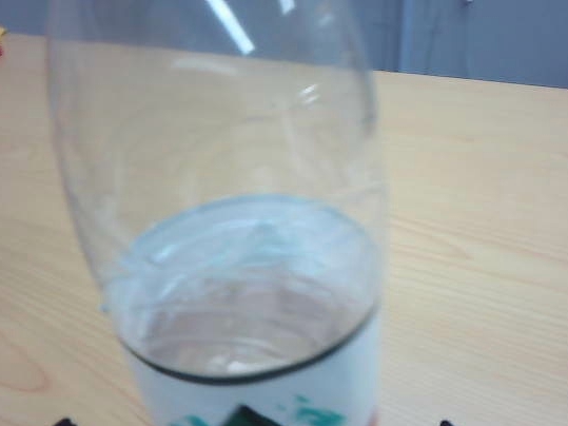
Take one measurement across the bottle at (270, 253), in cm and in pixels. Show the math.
Physical size ≈ 20.9 cm
Opposite edges: (85, 253), (383, 253)
Size in the image = 383 − 85 = 298 px
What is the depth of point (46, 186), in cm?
42.5
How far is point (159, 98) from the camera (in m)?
0.59
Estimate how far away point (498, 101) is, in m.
0.55
